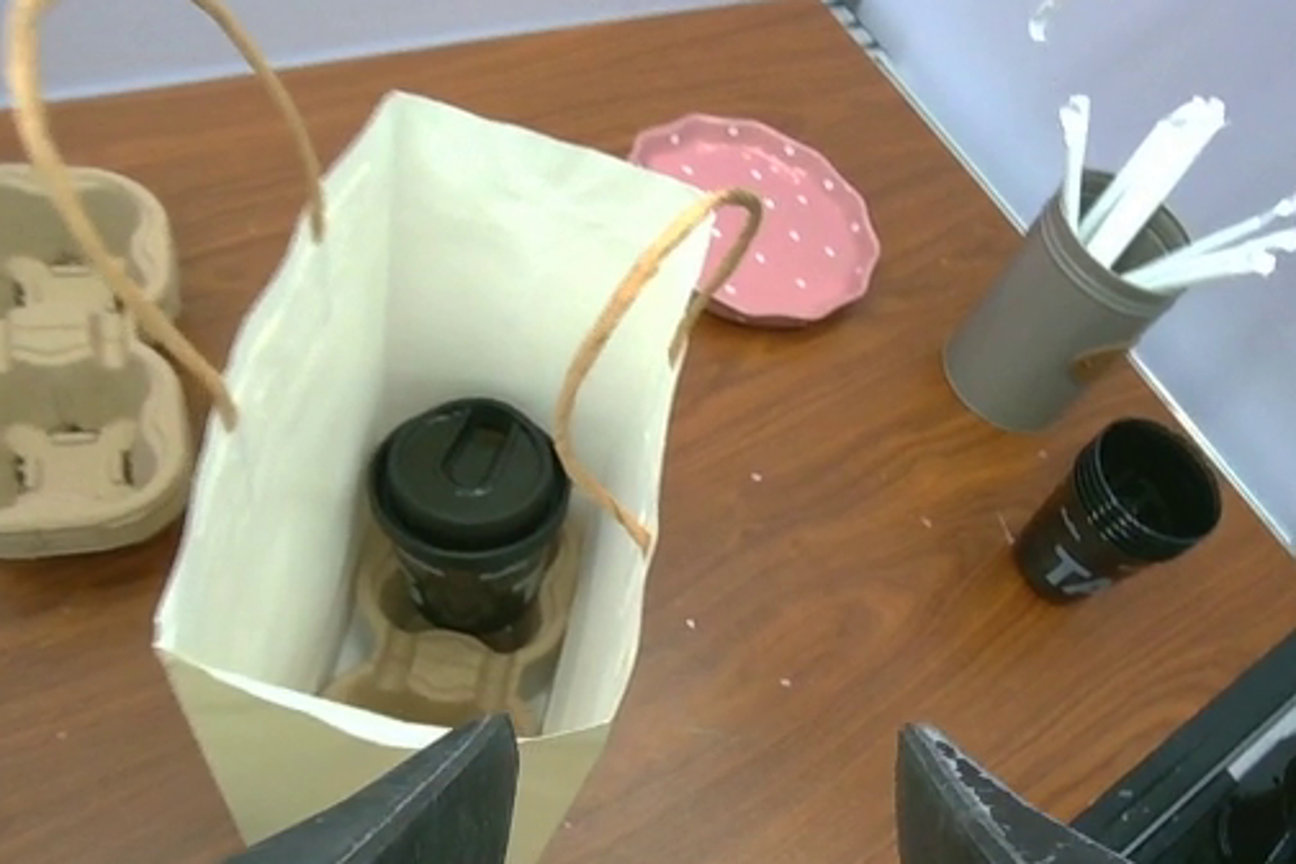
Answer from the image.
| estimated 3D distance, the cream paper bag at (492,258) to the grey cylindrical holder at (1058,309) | 39.7 cm |
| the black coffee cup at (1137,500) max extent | 13.3 cm |
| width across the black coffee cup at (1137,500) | 7.3 cm |
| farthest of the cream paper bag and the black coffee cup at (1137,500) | the black coffee cup |
